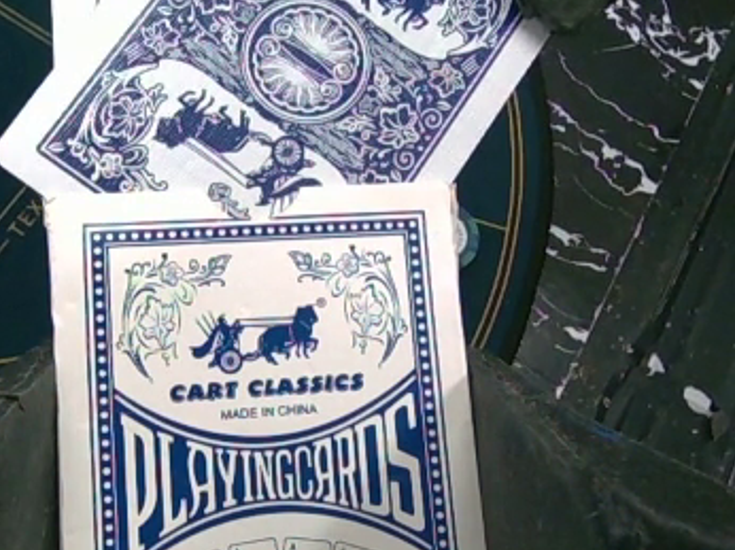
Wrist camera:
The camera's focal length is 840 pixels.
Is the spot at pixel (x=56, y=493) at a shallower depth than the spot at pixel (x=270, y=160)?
yes
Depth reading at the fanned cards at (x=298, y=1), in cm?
14.0 cm
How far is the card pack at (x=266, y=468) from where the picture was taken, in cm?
12.5 cm
